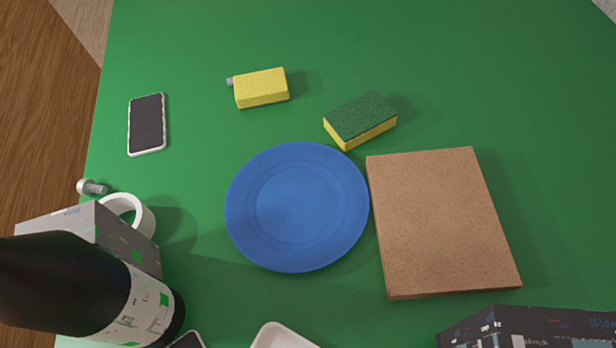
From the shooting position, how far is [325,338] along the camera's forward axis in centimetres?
48.6

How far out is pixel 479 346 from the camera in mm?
320

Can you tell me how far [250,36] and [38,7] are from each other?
787 mm

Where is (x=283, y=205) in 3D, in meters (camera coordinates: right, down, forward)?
(-0.041, 0.053, 0.592)

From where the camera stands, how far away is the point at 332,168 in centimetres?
61.3

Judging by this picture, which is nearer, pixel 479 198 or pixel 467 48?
pixel 479 198

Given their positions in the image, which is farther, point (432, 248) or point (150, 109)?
point (150, 109)

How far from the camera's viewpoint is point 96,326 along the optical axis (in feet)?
1.166

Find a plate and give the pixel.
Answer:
[296,206]

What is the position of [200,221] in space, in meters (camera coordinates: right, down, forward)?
(-0.180, 0.080, 0.595)

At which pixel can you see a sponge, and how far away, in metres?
(261,88), 0.693 metres

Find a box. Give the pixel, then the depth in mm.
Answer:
(438, 225), 522 mm

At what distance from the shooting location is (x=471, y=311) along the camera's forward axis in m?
0.487

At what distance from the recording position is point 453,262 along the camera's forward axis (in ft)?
1.615

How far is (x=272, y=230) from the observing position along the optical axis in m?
0.570

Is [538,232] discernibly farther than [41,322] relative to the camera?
Yes

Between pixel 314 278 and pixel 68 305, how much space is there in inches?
12.31

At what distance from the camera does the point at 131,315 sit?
39.3cm

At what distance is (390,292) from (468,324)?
0.139m

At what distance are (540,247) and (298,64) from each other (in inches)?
21.98
